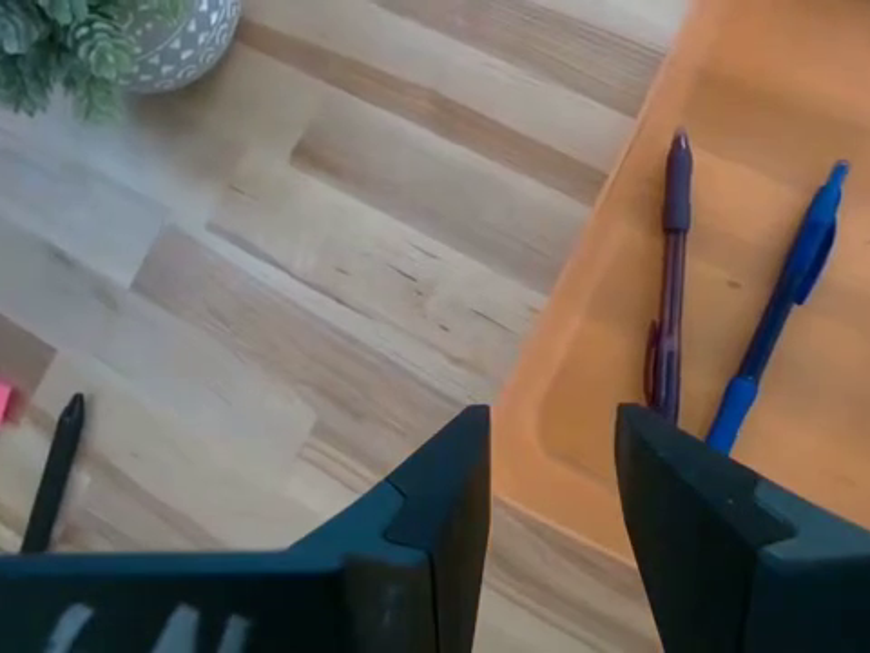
Query: If the photo were rotated 180 degrees, which side of the blue pen at (x=783, y=298) would the potted plant at (x=77, y=37) be on, left or right?
Result: right
Query: Gripper's leading side when heading for the potted plant at (x=77, y=37), camera view: left or right?
Result: left
Query: If a loop walks image rows from top to bottom, which of the purple pen at (x=669, y=272) or the potted plant at (x=77, y=37) does it hit first?
Result: the potted plant
